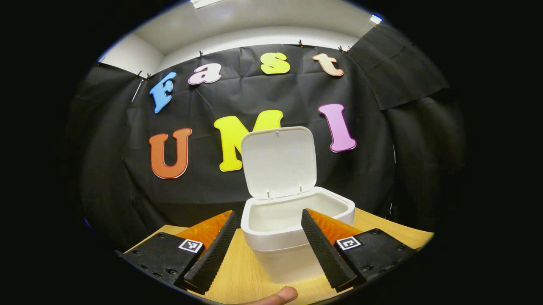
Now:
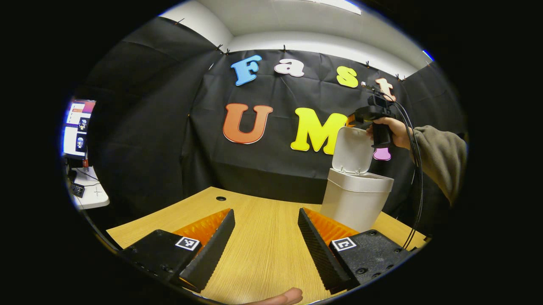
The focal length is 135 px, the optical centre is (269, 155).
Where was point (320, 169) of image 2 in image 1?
hidden
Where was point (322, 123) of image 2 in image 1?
[250, 129]
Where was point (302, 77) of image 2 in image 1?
[219, 81]
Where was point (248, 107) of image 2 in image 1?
[168, 136]
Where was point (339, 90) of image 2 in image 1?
[266, 81]
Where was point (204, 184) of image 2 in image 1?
[161, 223]
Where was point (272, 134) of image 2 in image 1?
[197, 159]
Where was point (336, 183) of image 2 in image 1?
hidden
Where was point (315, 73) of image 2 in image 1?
[235, 70]
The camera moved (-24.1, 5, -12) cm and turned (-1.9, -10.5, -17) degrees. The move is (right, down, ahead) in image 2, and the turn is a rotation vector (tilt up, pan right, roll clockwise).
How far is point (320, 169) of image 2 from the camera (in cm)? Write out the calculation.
Match in image 1: hidden, so can't triangulate
Depth by eye: about 71.6 cm
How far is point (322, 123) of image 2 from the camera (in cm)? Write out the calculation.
Match in image 1: (250, 129)
Lens distortion: too large to triangulate
Depth by eye: about 74.7 cm
